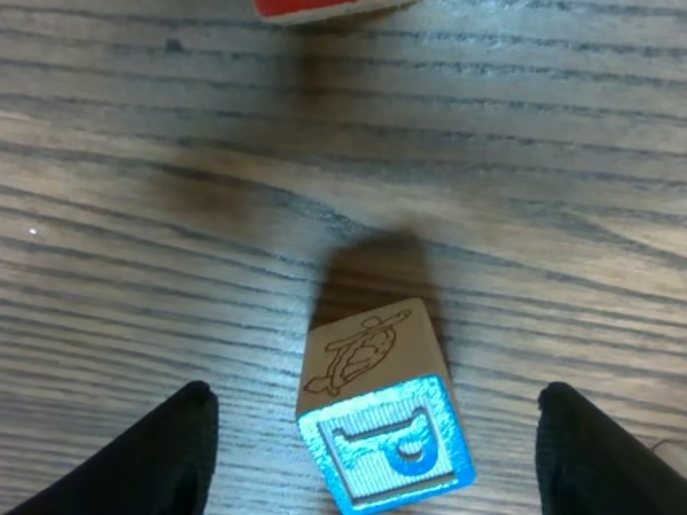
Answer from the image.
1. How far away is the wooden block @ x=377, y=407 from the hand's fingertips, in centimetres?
Close to 0.5 centimetres.
